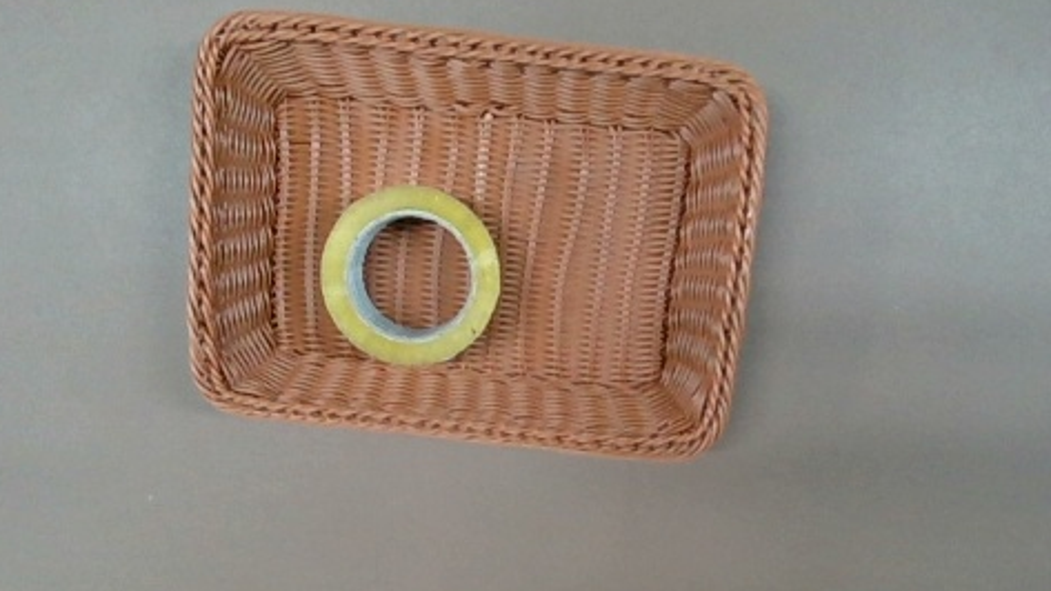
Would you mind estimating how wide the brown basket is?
Approximately 24.3 centimeters.
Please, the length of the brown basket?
Approximately 34.5 centimeters.
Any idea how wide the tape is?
Approximately 11.2 centimeters.
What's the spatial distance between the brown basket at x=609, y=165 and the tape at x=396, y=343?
Approximately 18.5 centimeters.
